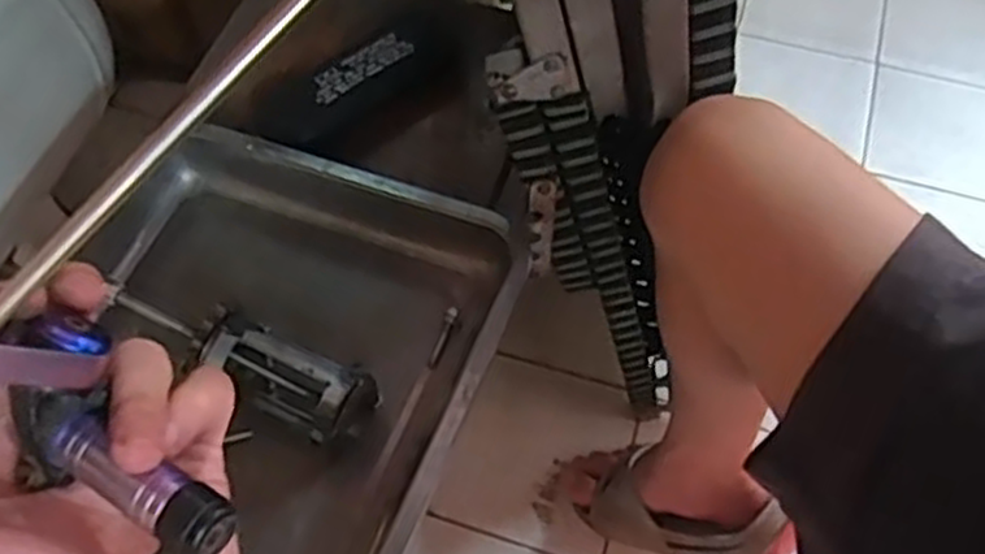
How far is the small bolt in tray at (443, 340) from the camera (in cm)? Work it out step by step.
Edge pixels: (454, 307), (433, 368)
Actual size ≈ 4.3 cm
Size in pixels = √((454 − 433)² + (368 − 307)²) = 65 px
Focal length ≈ 910 px
Depth = focal length × actual size ÷ size in pixels = 910 × 4.3 ÷ 65 = 60.2 cm
